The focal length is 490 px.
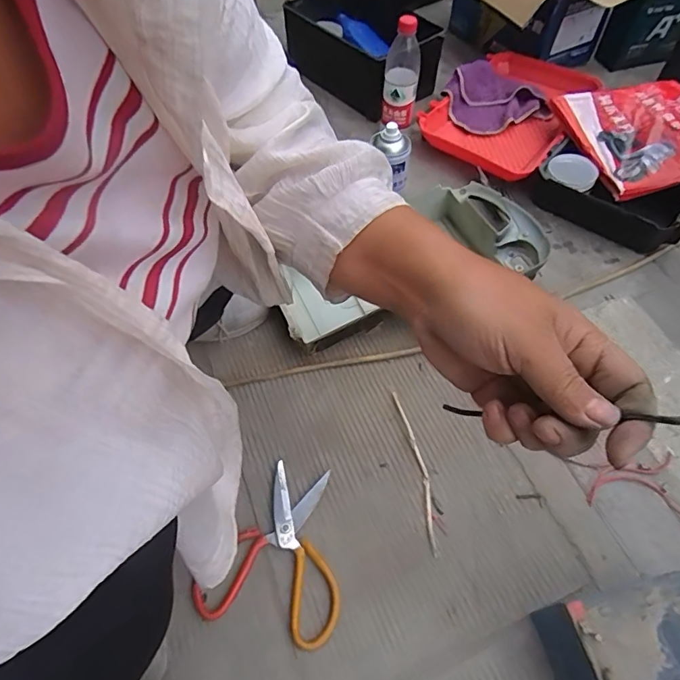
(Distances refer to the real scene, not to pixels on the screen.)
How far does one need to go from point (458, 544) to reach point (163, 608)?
40.9cm

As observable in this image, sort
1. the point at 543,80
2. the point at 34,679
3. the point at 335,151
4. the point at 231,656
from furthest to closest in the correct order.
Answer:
the point at 543,80 → the point at 231,656 → the point at 335,151 → the point at 34,679

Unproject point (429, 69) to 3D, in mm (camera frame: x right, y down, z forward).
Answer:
(194, -583, 1053)

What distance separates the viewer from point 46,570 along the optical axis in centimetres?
16.8

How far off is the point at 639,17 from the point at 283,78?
115.0cm

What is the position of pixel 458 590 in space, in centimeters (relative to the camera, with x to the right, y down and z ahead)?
(13.3, 27.9, 55.8)

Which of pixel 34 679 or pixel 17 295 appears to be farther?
pixel 34 679

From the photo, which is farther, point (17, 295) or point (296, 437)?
point (296, 437)

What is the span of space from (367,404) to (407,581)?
225mm

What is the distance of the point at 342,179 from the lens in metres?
0.306

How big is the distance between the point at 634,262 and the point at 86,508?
893 millimetres

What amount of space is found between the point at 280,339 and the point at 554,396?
0.531 metres

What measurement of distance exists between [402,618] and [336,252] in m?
0.437

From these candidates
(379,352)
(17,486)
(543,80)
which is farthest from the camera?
(543,80)

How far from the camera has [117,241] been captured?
0.732 ft

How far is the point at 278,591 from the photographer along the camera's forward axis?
55.8 centimetres

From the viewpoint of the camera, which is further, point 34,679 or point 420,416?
point 420,416

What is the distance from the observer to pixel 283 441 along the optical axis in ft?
2.139

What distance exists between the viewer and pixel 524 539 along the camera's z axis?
1.938 feet

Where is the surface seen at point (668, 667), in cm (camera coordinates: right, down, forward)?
(28.6, 28.5, 43.8)

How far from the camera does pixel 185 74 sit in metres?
0.193

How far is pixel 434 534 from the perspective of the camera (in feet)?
1.934

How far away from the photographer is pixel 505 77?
1068mm
